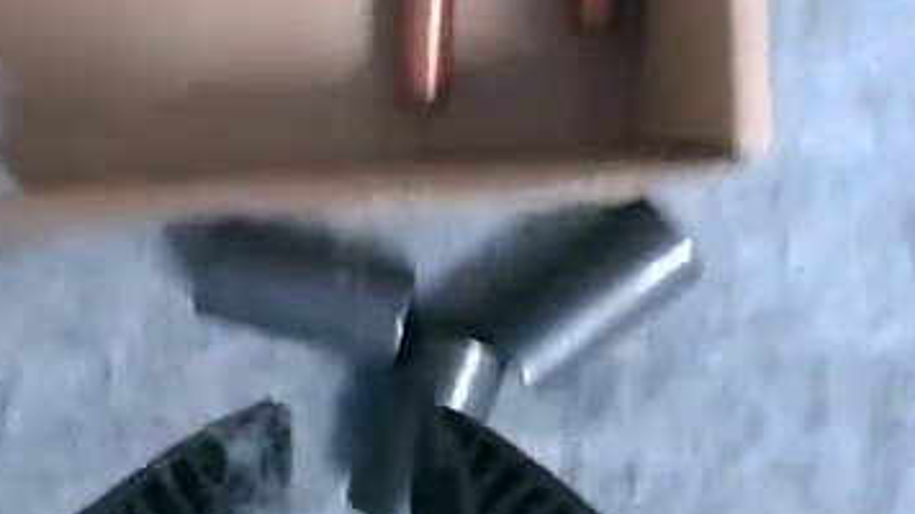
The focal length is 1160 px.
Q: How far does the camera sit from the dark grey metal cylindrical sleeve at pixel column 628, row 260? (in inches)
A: It's about 7.3 inches away.
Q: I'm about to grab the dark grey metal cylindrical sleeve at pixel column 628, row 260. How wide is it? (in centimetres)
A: About 1.6 centimetres across.
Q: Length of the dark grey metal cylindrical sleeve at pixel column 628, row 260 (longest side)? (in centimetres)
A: Around 3.4 centimetres, longest side.
